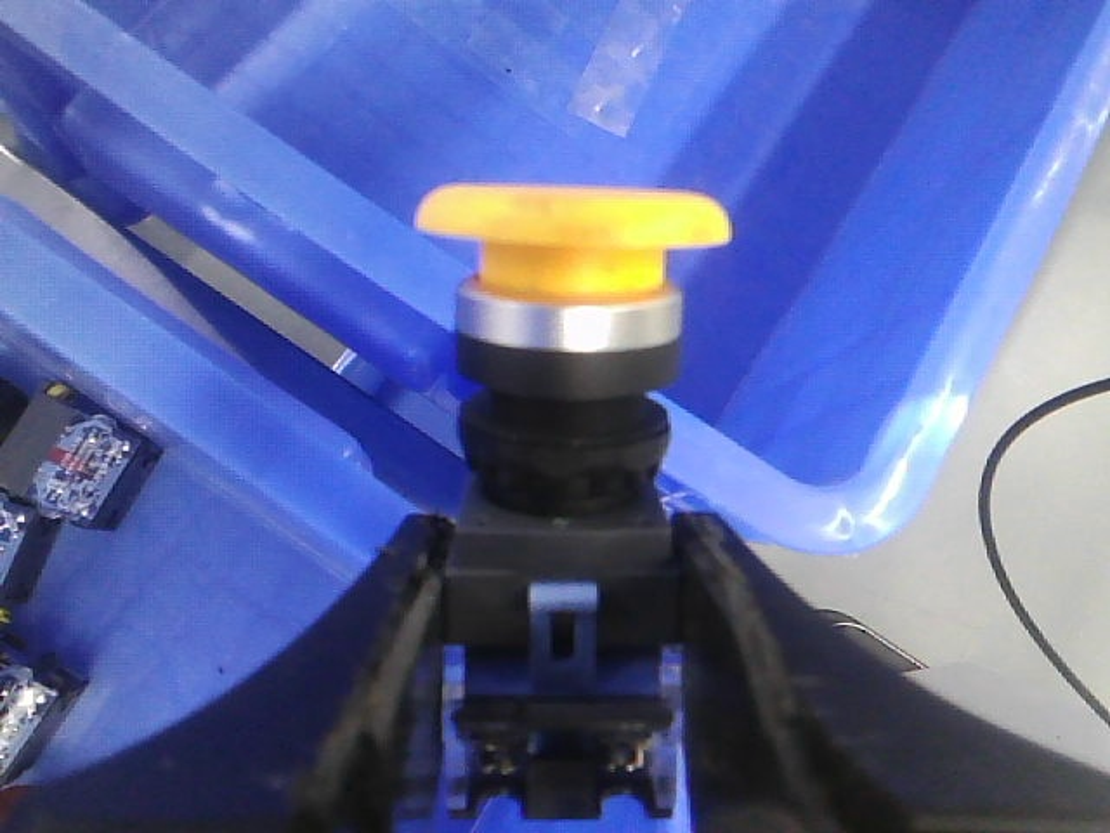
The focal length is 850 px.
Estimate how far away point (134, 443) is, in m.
0.29
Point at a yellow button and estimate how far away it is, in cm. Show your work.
Position in the image: (561, 242)
Opposite edges: (571, 299), (574, 188)
Size in pixels = √((574 - 571)² + (299 - 188)²) = 111 px
Actual size ≈ 1.3 cm
Depth = focal length · actual size / size in pixels = 850 · 1.3 / 111 = 10.0 cm
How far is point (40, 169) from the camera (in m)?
0.33
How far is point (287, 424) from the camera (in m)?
0.18
